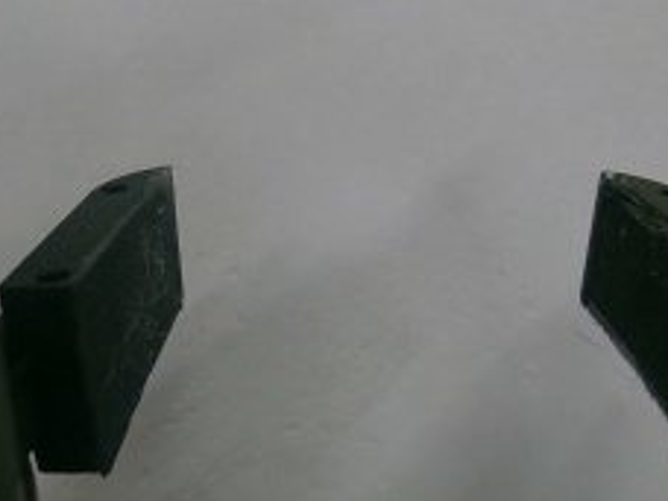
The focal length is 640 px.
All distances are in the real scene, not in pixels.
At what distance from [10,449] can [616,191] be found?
8.5 centimetres

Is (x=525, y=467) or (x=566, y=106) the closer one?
(x=525, y=467)

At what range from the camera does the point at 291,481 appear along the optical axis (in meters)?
0.114

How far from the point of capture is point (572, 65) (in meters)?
0.161

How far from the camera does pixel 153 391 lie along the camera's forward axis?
0.387ft

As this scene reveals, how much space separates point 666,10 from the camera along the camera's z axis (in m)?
0.174

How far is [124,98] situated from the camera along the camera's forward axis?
0.466ft

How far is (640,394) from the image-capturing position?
127 mm

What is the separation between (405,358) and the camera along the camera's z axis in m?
0.125

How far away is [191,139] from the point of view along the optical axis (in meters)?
0.140

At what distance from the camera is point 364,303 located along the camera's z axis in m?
0.129

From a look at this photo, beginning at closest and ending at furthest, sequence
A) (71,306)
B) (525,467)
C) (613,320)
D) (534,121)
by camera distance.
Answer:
(71,306), (613,320), (525,467), (534,121)

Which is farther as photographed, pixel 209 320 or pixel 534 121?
pixel 534 121

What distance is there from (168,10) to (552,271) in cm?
10.9

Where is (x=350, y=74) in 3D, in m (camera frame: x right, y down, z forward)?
(0.004, -0.042, 0.151)

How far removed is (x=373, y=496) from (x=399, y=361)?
0.025 m

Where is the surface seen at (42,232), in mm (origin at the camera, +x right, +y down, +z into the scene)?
(-59, -4, 128)

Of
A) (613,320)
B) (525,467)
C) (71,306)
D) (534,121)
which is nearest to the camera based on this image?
(71,306)

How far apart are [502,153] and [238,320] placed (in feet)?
0.236

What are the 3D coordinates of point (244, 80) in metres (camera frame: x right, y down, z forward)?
(-0.021, -0.040, 0.147)

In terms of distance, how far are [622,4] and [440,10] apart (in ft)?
0.175

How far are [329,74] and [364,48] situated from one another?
0.012 meters

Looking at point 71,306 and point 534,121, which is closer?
point 71,306
